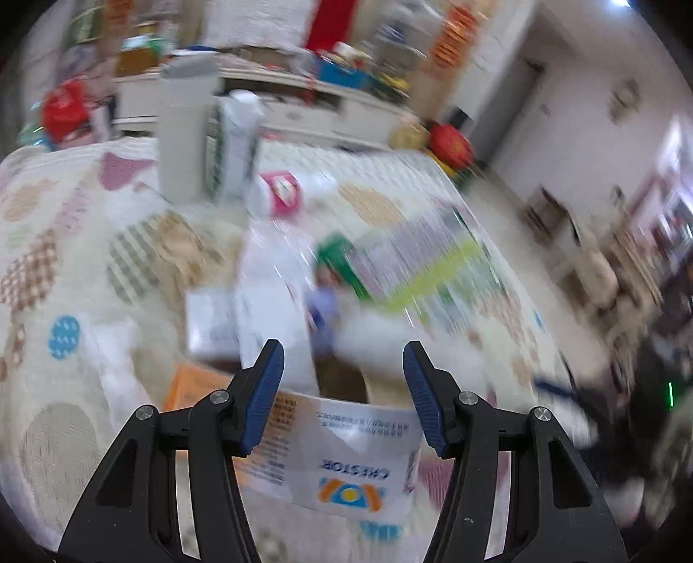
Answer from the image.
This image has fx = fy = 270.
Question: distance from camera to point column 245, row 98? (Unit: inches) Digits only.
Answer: 7.9

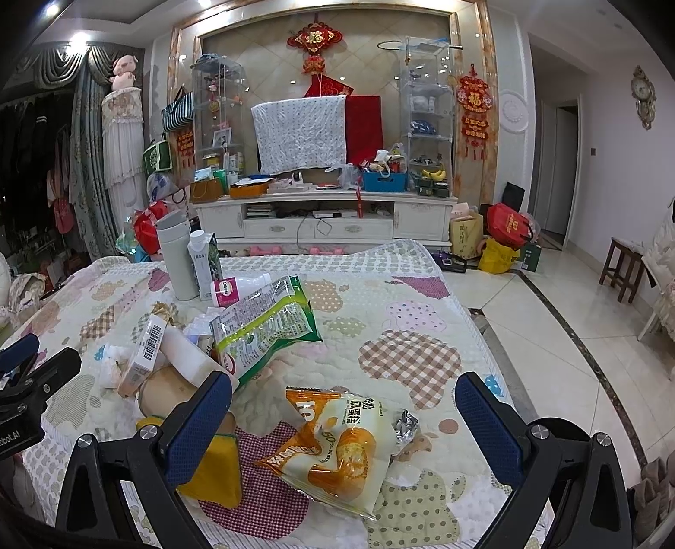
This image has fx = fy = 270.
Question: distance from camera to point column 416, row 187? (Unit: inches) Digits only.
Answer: 65.6

